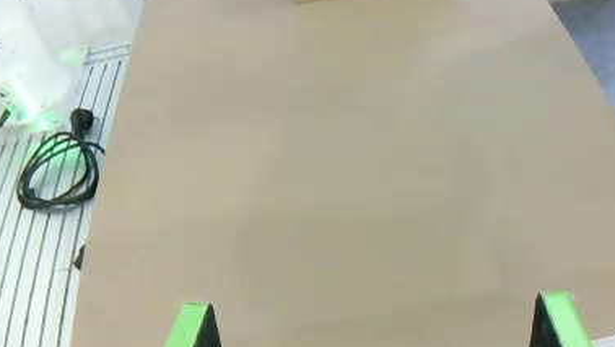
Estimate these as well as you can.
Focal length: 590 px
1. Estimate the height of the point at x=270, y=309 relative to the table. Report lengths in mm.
0
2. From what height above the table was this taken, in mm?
457
